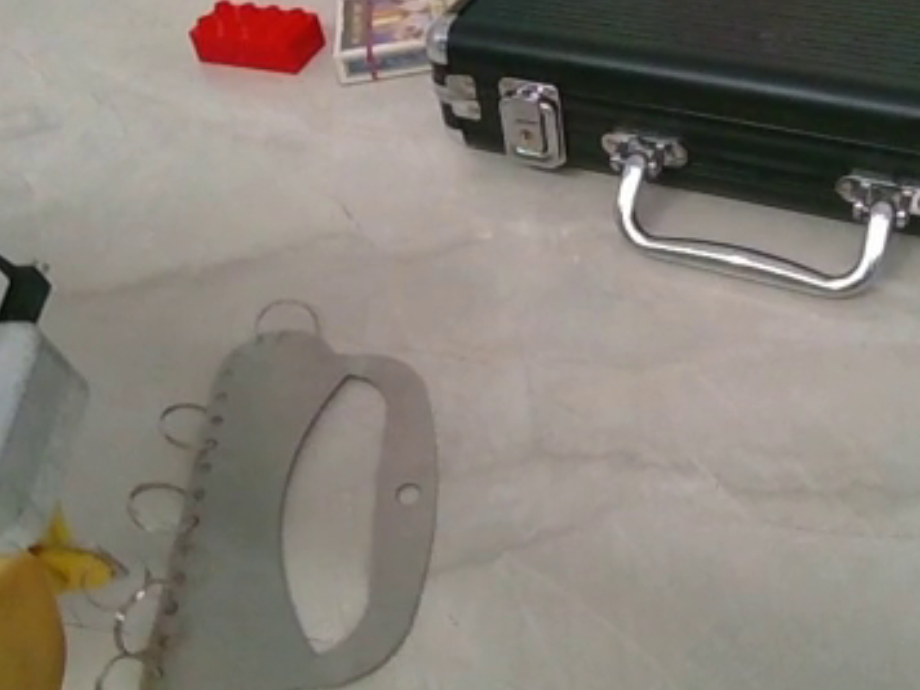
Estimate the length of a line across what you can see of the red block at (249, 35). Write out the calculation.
Physical size ~ 6.9 cm
Edge pixels: (192, 30), (321, 43)
Apparent size = sqrt((321 - 192)**2 + (43 - 30)**2) = 130 px
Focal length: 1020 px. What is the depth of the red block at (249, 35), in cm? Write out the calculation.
Distance from the camera = focal length * physical size / apparent size = 1020 * 6.9 / 130 = 54.1 cm
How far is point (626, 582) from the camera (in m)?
0.301
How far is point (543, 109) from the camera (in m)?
0.412
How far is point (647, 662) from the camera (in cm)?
28.3
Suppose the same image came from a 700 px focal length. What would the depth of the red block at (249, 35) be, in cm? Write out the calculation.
Distance from the camera = focal length * physical size / apparent size = 700 * 6.9 / 130 = 37.2 cm
